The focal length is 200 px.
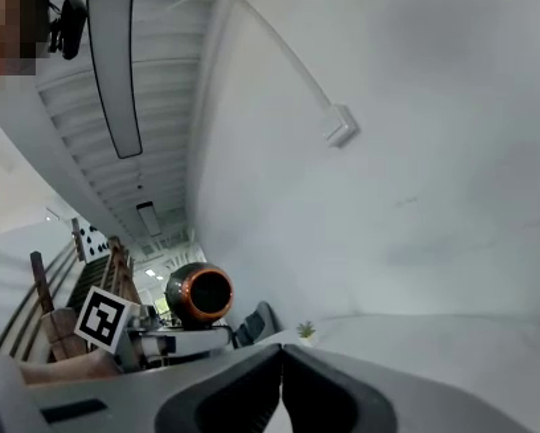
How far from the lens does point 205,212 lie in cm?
216.7

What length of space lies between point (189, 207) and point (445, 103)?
3064 mm

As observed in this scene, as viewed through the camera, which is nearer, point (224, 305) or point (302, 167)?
point (224, 305)

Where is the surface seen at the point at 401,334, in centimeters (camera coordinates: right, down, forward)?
(33.4, 29.1, 38.6)

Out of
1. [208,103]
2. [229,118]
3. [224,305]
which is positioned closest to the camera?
[224,305]

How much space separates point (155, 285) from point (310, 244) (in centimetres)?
501.0

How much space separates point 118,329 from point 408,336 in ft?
1.875

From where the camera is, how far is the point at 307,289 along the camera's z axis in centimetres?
89.4

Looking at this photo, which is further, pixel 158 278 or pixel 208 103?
pixel 158 278

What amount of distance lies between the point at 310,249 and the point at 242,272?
1045 mm

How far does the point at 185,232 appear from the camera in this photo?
4312 millimetres

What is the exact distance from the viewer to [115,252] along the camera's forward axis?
2519mm

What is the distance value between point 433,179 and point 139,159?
7.824ft

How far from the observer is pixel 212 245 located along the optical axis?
240.9cm

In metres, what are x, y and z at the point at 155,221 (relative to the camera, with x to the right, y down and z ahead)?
(-1.680, 0.043, 2.739)

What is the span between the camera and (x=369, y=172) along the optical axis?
0.490 m

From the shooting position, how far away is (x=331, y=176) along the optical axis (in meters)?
0.609

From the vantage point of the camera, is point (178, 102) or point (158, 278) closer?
point (178, 102)

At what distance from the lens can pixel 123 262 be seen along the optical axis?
263.4 cm

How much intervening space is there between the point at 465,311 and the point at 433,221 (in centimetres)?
23.8

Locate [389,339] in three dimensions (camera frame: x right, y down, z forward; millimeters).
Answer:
(305, 307, 393)

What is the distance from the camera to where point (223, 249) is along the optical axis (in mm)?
2016

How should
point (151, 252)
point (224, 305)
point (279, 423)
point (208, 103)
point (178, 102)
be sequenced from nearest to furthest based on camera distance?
point (224, 305)
point (279, 423)
point (208, 103)
point (178, 102)
point (151, 252)
